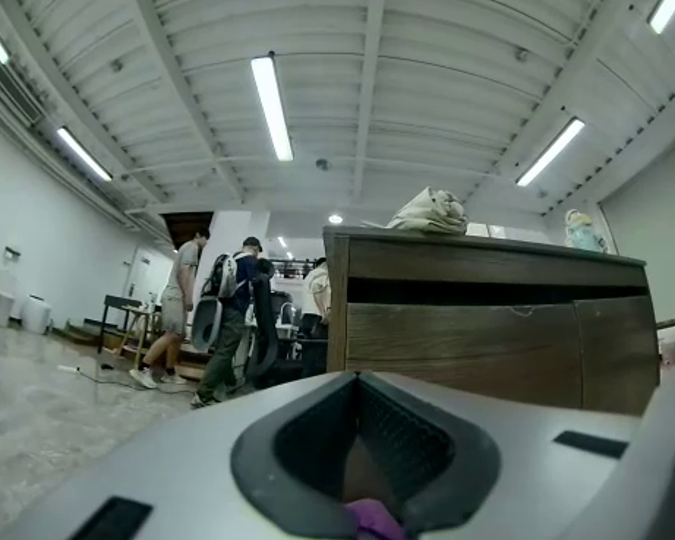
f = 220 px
how far apart the cabinet at (492, 332) and the surface at (305, 231)
Use meters.

3.49

ok so the cabinet at (492, 332) and the surface at (357, 142), which one is further away from the camera in this shot

surface at (357, 142)

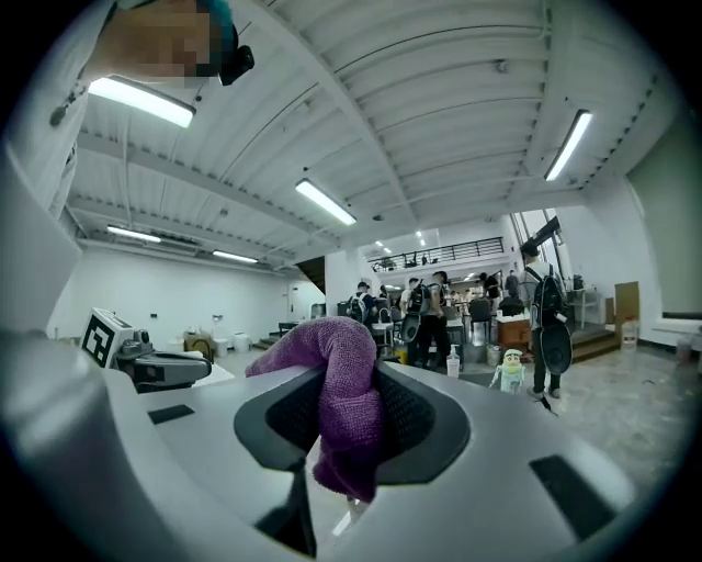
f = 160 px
how far apart the purple cloth at (347, 423) and the surface at (355, 278)
Use meters.

3.76

ok so the surface at (374, 130) and the purple cloth at (347, 423), which one is further away from the camera in this shot

surface at (374, 130)

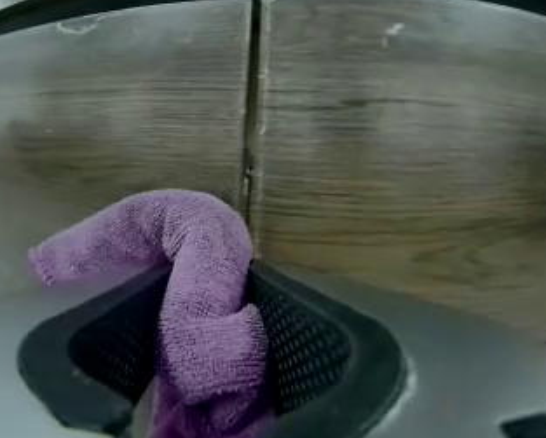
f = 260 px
how far apart the surface at (381, 16) and the purple cloth at (201, 301)
Use meters.

0.16

ok so the purple cloth at (201, 301) and the surface at (407, 39), which one is further away from the camera in this shot

surface at (407, 39)

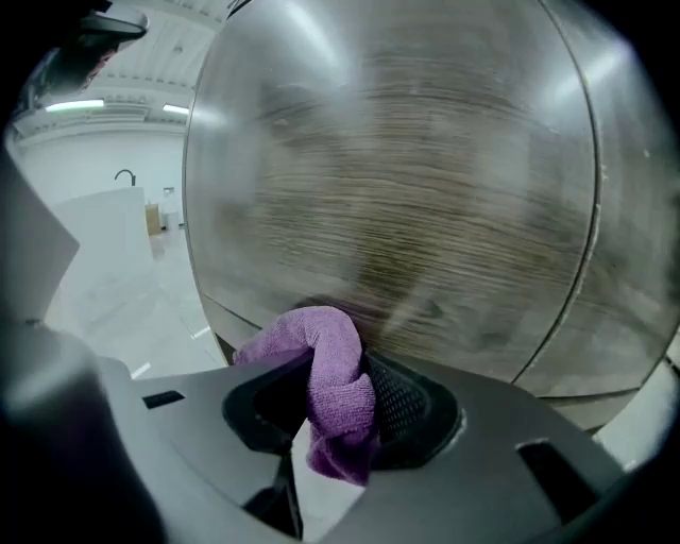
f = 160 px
how far apart the surface at (320, 396) and the surface at (374, 379)
Use meters.

0.03

ok so the surface at (289, 324) and the surface at (320, 396), which one is further away from the camera in this shot

surface at (289, 324)

